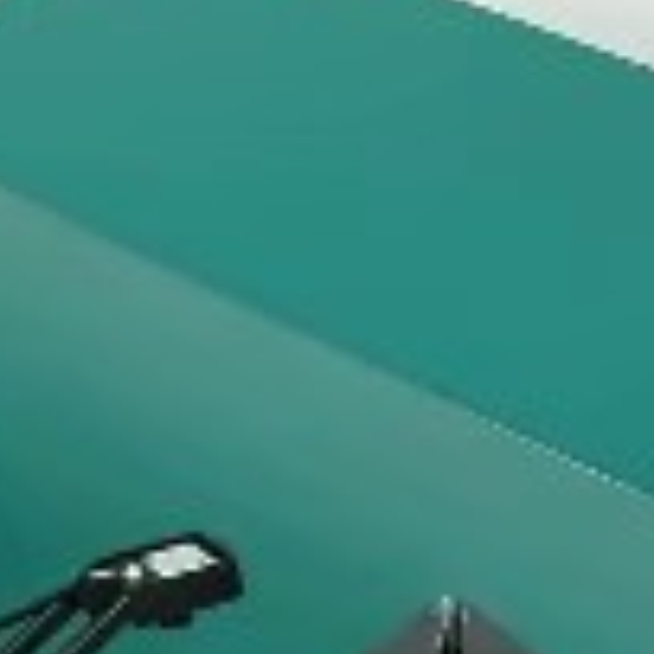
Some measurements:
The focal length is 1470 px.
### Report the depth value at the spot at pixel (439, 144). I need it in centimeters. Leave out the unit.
96.5

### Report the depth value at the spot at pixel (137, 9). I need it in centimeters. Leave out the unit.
109.7

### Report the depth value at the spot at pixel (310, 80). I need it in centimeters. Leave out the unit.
102.4

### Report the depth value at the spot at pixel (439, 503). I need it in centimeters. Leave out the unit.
76.7

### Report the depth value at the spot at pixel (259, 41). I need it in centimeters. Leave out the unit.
105.8

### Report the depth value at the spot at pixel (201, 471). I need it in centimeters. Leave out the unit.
79.7

